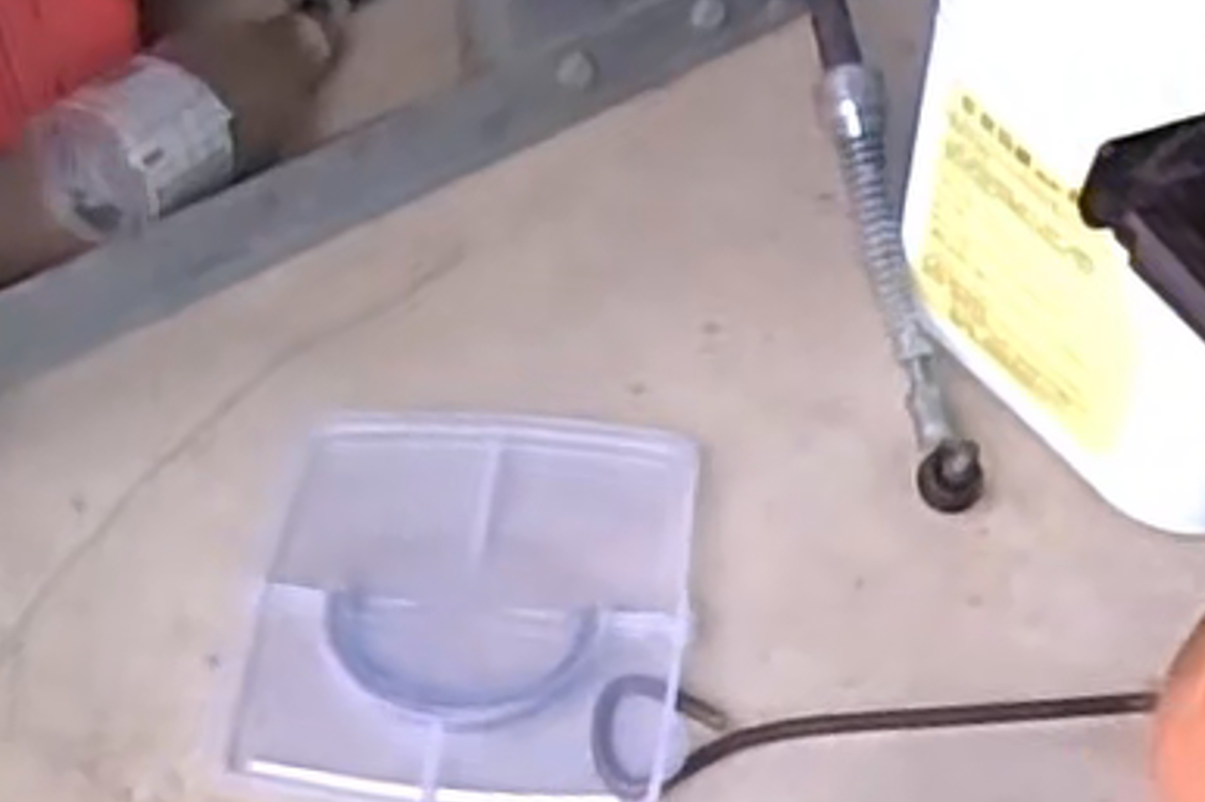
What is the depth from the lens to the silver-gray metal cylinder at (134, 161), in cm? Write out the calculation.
Edge pixels: (41, 197), (226, 102)
True size across the line of sight: about 8.4 cm
Apparent size = sqrt((226 - 41)^2 + (197 - 102)^2) = 208 px
Focal length: about 1840 px
Distance = focal length * true size / apparent size = 1840 * 8.4 / 208 = 74.3 cm
